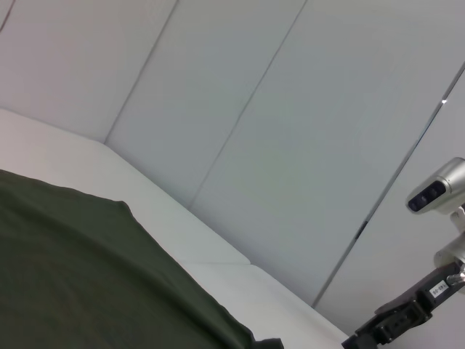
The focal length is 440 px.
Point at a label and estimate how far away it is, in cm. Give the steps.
Location: (441, 286)
Endpoints: (431, 294), (446, 283)
Size in pixels = √((446 - 431)² + (294 - 283)²) = 19 px
Physical size ≈ 2.5 cm
Distance = focal length · physical size / size in pixels = 440 · 2.5 / 19 = 57.9 cm
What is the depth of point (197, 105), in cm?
110.9
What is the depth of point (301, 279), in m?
0.917
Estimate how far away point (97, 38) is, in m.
1.046
